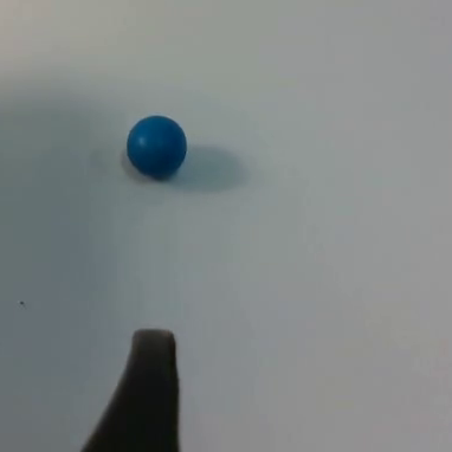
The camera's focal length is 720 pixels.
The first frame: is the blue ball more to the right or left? left
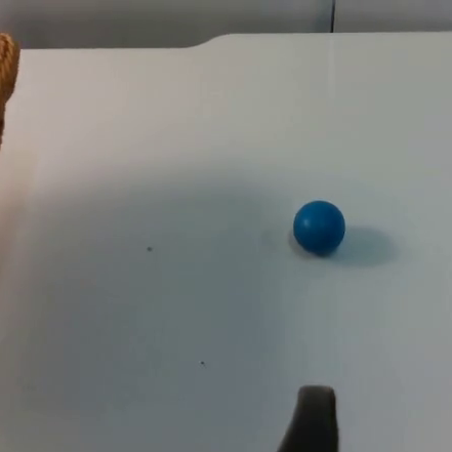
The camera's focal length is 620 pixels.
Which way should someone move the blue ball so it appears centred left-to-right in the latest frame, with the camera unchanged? left
